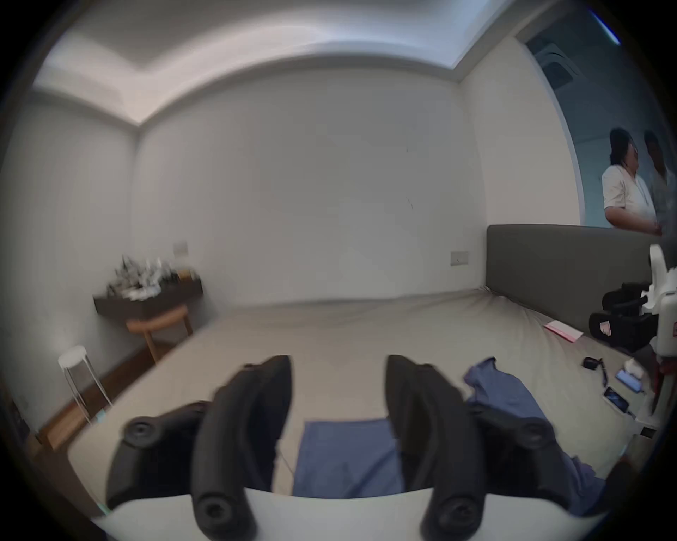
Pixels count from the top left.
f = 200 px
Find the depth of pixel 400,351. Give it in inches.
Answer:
29.0in.
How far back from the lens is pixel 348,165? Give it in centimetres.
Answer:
123.0cm.
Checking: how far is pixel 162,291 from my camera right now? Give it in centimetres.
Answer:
96.0cm.
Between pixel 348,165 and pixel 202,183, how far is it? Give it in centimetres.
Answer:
112.9cm.
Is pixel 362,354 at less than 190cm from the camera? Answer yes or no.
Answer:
Yes.
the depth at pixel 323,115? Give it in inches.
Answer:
45.5in.
